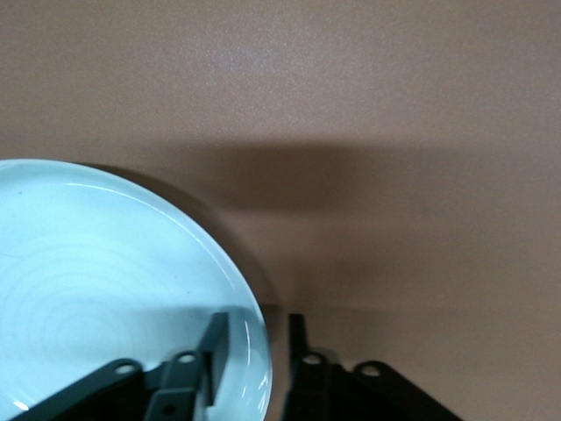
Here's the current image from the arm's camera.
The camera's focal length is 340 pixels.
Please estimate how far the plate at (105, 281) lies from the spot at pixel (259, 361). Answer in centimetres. 7.9 cm
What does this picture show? Two black gripper fingers reach in from the bottom edge beside a shiny, pale blue round dish on a plain brown surface, with soft shadows cast across it.
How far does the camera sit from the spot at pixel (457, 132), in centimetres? 13.8 cm
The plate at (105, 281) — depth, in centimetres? 15.2 cm
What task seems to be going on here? The gripper seems to be about to grasp the round dish by its rim, or to have just let go of it.
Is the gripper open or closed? The gripper is open, with a gap between its two fingers.
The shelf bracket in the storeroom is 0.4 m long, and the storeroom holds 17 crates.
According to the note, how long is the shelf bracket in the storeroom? The shelf bracket is 0.4 m long.
